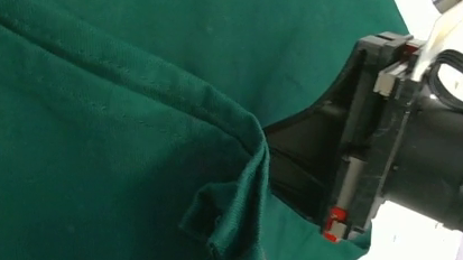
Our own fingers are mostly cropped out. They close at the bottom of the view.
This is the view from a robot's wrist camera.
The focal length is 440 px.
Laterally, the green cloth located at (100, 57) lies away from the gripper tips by 59 millimetres to the left.
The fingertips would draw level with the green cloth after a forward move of 78 millimetres.
